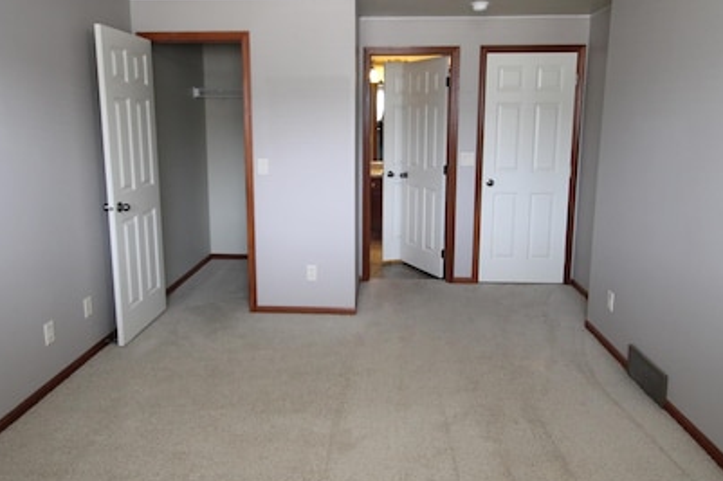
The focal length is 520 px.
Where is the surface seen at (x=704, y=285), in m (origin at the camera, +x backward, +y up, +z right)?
(-2.31, -0.19, 1.51)

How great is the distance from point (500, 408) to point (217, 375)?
1.56 m

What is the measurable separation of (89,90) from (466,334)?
283 cm

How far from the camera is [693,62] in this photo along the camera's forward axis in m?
2.34

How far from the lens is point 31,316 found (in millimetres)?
2624

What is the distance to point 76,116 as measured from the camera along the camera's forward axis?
9.62 feet

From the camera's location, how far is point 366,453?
2326mm

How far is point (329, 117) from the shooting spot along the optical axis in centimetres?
362

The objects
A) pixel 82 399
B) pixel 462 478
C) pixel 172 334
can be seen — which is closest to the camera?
pixel 462 478

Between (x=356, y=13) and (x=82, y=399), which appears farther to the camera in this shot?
(x=356, y=13)

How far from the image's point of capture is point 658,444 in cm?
238

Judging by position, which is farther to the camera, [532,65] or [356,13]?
[532,65]

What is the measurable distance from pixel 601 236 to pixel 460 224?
4.59 feet

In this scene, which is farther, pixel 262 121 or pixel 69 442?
pixel 262 121

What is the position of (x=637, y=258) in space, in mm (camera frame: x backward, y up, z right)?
(-2905, -95, 1528)

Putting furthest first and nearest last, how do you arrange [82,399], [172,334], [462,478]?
[172,334] → [82,399] → [462,478]

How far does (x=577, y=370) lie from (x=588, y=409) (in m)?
0.44

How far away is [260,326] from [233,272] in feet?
4.59

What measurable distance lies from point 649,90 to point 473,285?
2305 millimetres

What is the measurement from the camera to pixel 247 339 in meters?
3.49

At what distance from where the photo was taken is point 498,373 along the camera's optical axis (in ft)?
9.93

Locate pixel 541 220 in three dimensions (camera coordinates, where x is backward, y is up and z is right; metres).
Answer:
(-4.58, 0.18, 1.58)

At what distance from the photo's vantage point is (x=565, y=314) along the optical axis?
3.96m
